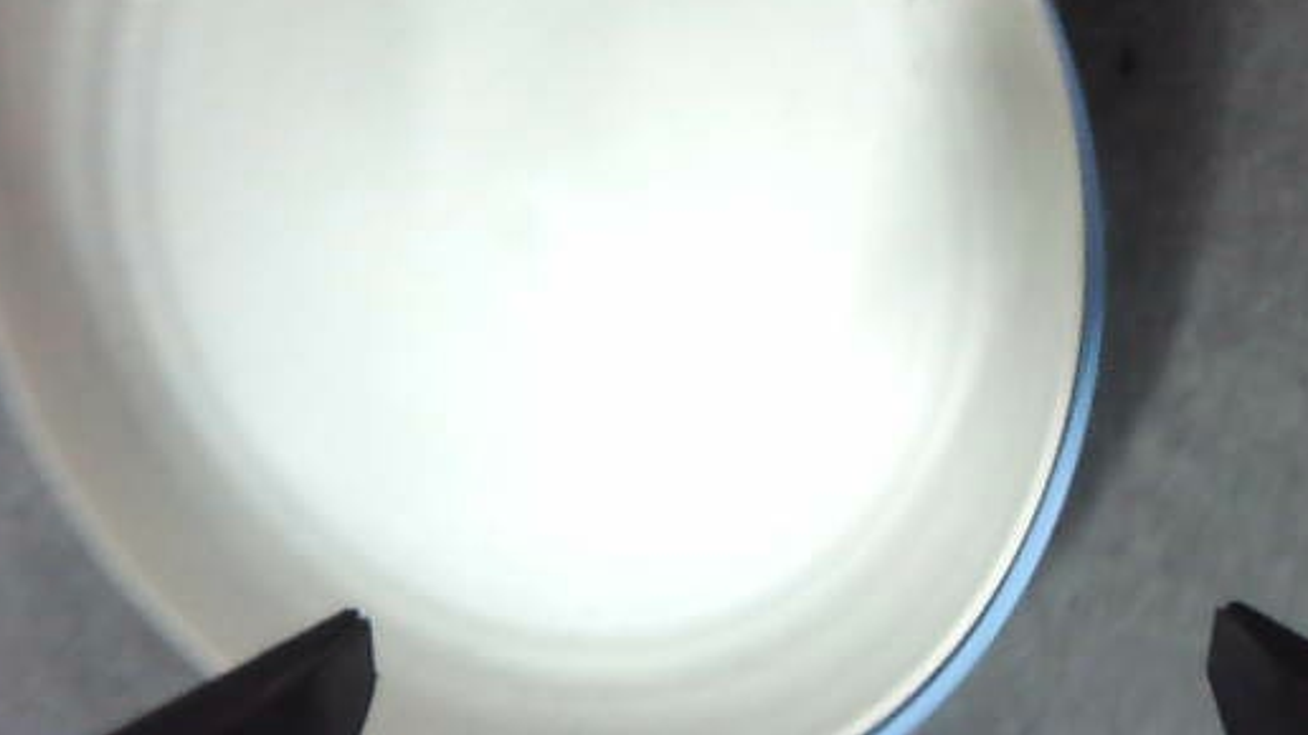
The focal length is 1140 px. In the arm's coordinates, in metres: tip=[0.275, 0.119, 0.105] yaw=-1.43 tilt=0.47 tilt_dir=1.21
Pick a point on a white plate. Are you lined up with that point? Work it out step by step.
White plate: pixel (531, 234)
Spot straight below the gripper: (966, 496)
Error right in the image ≈ -0.087 m
Error up in the image ≈ 0.040 m
Image right, in the arm's axes = (cos(yaw), sin(yaw)) = (cos(-1.43), sin(-1.43)) = (0.140, -0.990)
Image up, in the arm's axes = (-sin(yaw), cos(yaw)) = (0.990, 0.140)
Move = error right · image right + error up · image up = -0.087 · (0.140, -0.990) + 0.040 · (0.990, 0.140) = (0.027, 0.092) m
Target = tip + move = (0.275, 0.119) + (0.027, 0.092) = (0.302, 0.211) m
Length of the move = √(0.027² + 0.092²) = 0.096 m
Lined up (within 0.02 m)? 0.096 ≥ 0.02, so no
